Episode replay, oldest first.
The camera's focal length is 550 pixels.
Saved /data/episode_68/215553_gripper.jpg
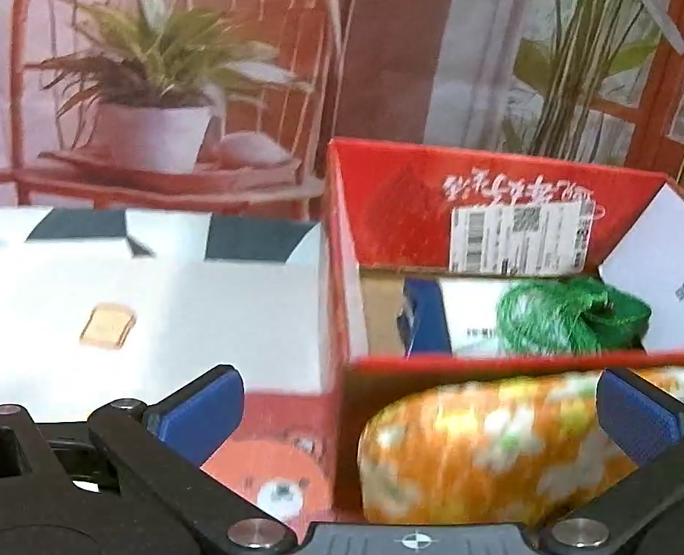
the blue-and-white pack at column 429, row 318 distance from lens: 369 mm
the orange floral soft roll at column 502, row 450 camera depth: 203 mm
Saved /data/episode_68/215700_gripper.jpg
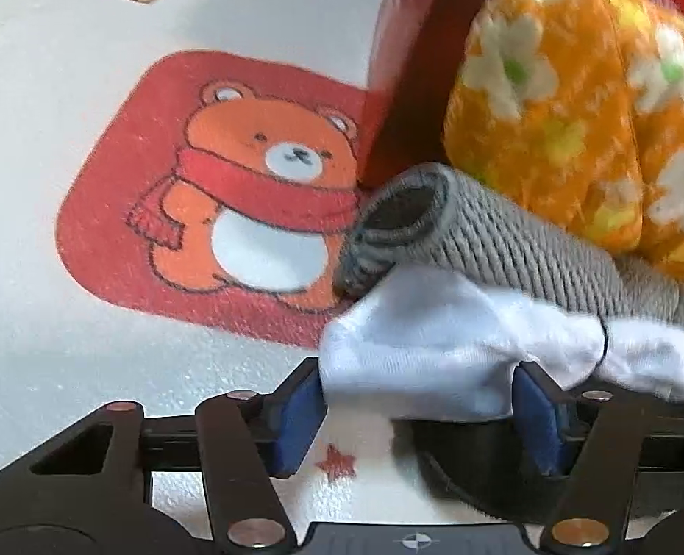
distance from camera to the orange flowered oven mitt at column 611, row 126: 150 mm
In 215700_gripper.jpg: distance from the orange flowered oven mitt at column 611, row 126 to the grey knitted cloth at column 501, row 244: 52 mm
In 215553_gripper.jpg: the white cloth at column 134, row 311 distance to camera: 419 mm
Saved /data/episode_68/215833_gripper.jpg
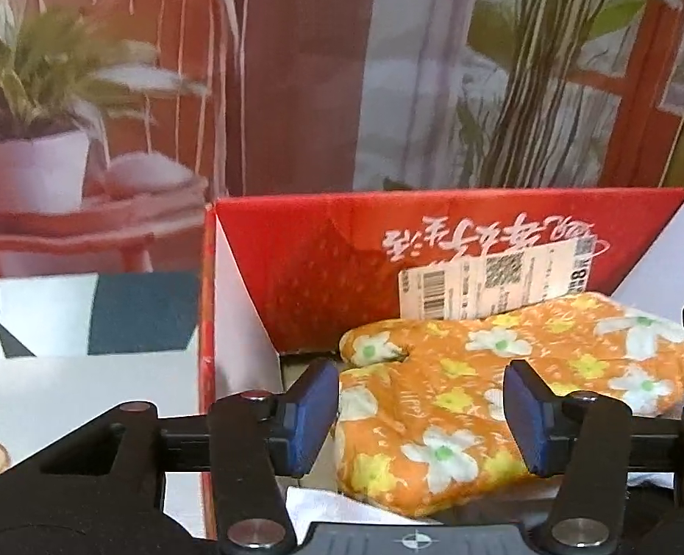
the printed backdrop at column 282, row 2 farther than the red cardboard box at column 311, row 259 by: 113 mm
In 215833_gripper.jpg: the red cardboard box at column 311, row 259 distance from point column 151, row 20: 266 mm
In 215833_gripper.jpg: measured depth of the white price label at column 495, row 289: 331 mm
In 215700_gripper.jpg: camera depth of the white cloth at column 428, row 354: 152 mm
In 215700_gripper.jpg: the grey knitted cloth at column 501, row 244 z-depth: 155 mm
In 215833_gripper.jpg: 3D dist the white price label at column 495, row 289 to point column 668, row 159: 416 mm
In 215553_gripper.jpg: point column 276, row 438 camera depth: 340 mm
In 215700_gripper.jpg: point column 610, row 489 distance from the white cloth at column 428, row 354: 87 mm
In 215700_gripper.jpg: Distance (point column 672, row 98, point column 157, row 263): 185 mm
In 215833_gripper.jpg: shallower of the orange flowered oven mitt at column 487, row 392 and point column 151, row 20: the orange flowered oven mitt at column 487, row 392
